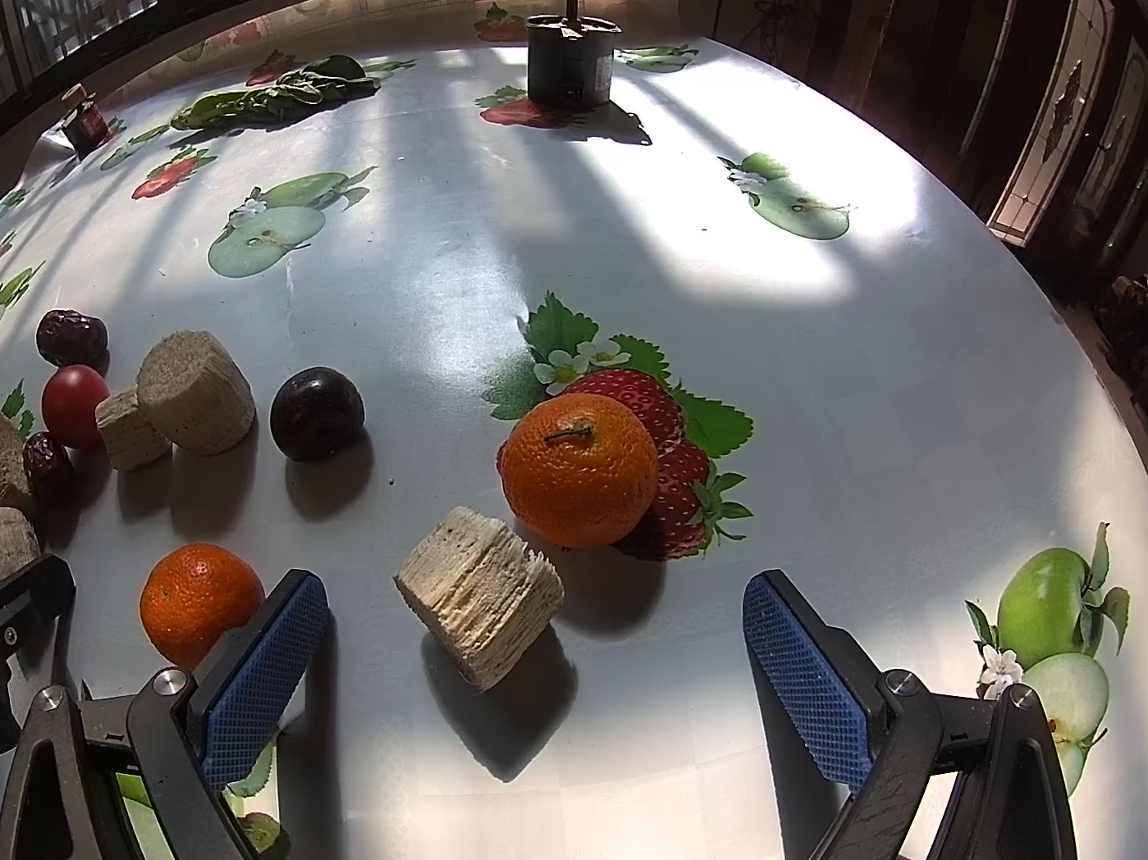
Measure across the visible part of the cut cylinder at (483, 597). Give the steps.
True size ≈ 2.9 cm
Opposite edges: (422, 539), (532, 644)
Size in the image = √((532 - 422)² + (644 - 539)²) = 152 px
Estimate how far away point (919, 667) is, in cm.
9.5
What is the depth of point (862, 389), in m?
0.148
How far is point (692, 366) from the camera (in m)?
0.153
